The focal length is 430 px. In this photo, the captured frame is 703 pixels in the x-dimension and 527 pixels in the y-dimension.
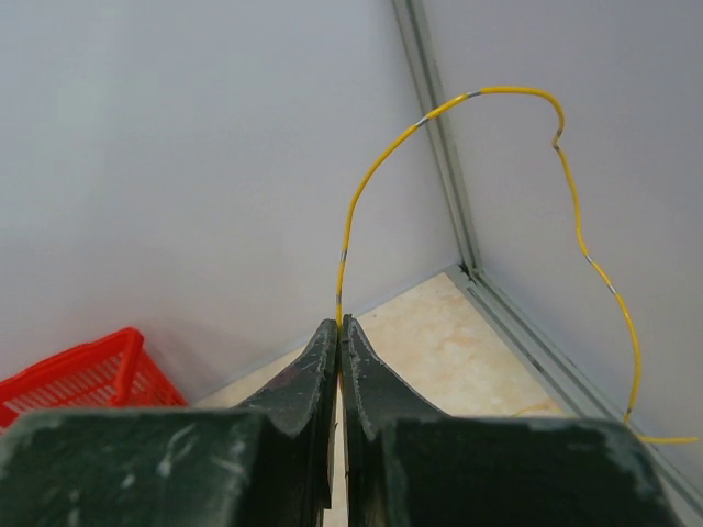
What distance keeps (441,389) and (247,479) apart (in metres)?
0.697

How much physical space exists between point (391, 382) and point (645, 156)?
376mm

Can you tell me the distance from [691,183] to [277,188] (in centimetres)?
52.5

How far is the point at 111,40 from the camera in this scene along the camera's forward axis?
51.7cm

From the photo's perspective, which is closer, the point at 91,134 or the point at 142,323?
the point at 91,134

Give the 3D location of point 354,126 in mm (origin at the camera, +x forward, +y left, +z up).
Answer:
(670, -5, 219)

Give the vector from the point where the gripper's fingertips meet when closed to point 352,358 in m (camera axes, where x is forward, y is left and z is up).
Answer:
(-0.044, -0.004, -0.002)

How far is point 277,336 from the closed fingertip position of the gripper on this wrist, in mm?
726

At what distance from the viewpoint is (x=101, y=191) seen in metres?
0.607

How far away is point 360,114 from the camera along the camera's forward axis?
66.2 cm

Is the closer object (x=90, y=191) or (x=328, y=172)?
(x=90, y=191)

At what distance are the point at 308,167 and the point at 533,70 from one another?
1.168ft

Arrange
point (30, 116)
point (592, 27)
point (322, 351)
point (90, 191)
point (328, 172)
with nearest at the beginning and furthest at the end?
1. point (322, 351)
2. point (592, 27)
3. point (30, 116)
4. point (90, 191)
5. point (328, 172)

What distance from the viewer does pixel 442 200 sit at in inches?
31.33

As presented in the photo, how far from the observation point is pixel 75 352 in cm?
69.6

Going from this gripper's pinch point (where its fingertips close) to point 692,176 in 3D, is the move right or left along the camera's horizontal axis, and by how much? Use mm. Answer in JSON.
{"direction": "right", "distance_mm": 263}

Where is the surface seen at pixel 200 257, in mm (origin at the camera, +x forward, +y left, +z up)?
(710, 249, 16)

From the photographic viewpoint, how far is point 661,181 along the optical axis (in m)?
0.353

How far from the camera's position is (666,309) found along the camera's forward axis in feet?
1.375

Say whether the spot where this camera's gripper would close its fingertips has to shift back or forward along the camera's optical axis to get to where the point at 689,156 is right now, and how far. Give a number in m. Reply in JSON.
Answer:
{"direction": "forward", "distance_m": 0.169}

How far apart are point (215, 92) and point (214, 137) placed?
62 millimetres

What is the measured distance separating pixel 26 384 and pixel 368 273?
61.5 cm

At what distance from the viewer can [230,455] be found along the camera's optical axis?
0.031m

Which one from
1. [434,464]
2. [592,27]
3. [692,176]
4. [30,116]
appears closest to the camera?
[434,464]

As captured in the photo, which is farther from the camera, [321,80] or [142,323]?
[142,323]

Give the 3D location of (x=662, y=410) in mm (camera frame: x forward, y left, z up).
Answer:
(504, -369, -169)

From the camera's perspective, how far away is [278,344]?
33.97 inches
